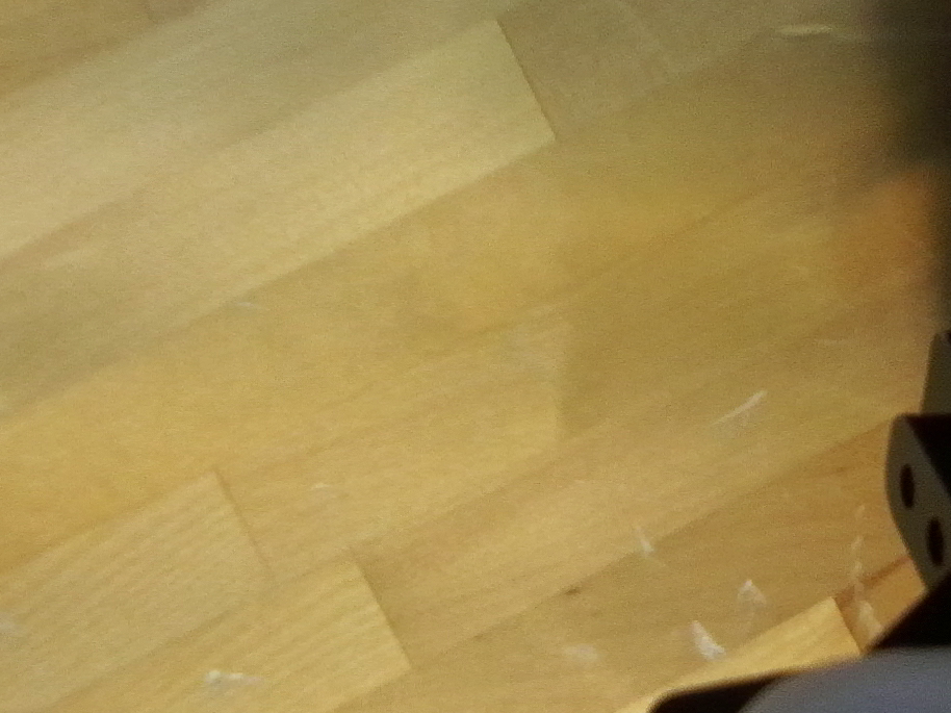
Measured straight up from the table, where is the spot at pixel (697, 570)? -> 0 millimeters.
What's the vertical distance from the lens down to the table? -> 227 millimeters.
